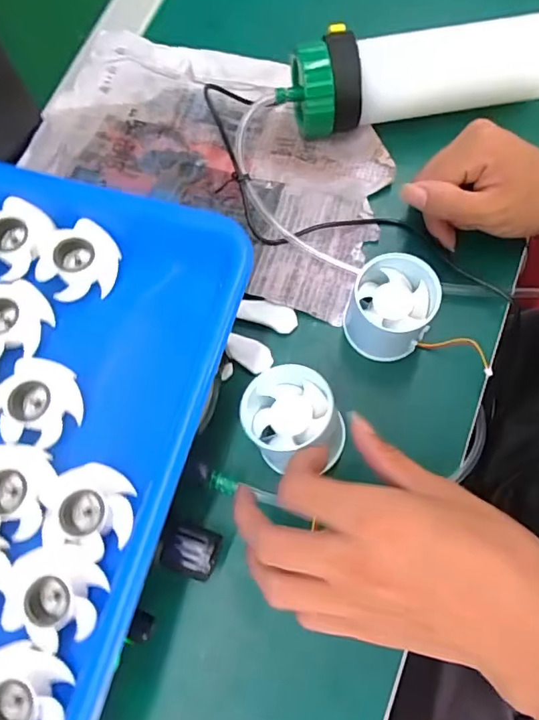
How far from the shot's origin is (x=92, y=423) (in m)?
0.264

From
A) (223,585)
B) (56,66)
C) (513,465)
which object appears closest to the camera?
(223,585)

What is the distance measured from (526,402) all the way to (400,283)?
0.187 metres

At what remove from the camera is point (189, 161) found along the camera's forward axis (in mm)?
387

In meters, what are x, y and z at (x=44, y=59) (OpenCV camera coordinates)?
(-0.739, -0.984, 1.668)

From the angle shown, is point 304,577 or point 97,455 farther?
point 97,455

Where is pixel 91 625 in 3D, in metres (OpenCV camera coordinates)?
(-0.084, 0.125, 0.232)

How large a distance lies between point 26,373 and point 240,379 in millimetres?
129

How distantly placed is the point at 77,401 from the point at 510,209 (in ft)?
0.910

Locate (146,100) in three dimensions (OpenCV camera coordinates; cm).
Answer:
(-9.9, -20.9, 40.6)

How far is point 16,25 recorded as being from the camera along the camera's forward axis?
1543 mm

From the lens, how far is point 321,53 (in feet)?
1.107

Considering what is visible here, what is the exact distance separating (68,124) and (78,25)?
1.584 m

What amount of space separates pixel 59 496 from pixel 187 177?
253 millimetres

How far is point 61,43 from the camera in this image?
5.388 feet

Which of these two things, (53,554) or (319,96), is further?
(319,96)

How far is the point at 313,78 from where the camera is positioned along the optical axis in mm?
336

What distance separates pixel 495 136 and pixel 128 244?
0.745ft

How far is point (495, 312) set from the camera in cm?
33.9

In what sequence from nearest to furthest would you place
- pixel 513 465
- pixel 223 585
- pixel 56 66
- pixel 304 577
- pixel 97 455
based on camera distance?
1. pixel 304 577
2. pixel 97 455
3. pixel 223 585
4. pixel 513 465
5. pixel 56 66

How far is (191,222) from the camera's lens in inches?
10.68

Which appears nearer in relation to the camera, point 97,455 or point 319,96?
point 97,455

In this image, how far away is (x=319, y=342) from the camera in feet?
1.119
